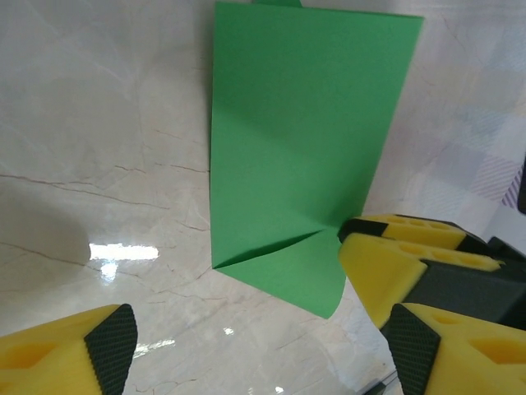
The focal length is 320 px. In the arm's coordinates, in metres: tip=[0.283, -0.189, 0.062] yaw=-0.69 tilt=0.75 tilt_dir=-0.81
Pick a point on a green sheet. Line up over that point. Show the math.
Green sheet: at (309, 81)
Spot straight below the gripper: (178, 247)
Error right in the image ≈ 0.059 m
Error up in the image ≈ 0.054 m
Image right, in the arm's axes = (cos(yaw), sin(yaw)) = (cos(-0.69), sin(-0.69)) = (0.771, -0.637)
Image up, in the arm's axes = (-sin(yaw), cos(yaw)) = (0.637, 0.771)
Move = error right * image right + error up * image up = 0.059 * (0.771, -0.637) + 0.054 * (0.637, 0.771) = (0.080, 0.004) m
New position = tip + move = (0.283, -0.189) + (0.080, 0.004) = (0.363, -0.185) m
Distance to move = sqrt(0.080^2 + 0.004^2) = 0.080 m
Lined up to begin with (within 0.02 m)? 0.080 >= 0.02, so no
